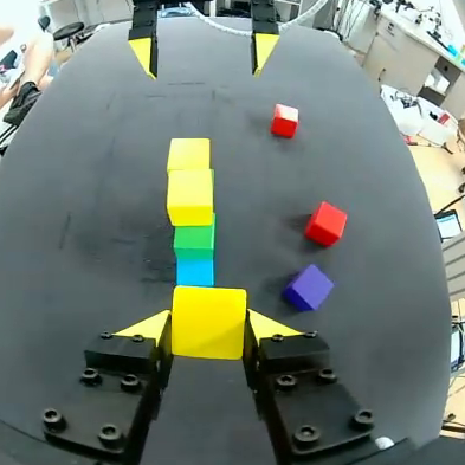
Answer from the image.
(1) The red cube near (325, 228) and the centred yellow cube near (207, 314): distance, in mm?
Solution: ~168 mm
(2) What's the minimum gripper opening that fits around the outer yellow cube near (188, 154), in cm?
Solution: ~3.1 cm
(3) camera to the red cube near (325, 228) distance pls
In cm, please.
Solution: ~22.1 cm
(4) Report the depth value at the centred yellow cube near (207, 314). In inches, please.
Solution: ~4.0 in
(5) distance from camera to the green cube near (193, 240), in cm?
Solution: ~18.3 cm
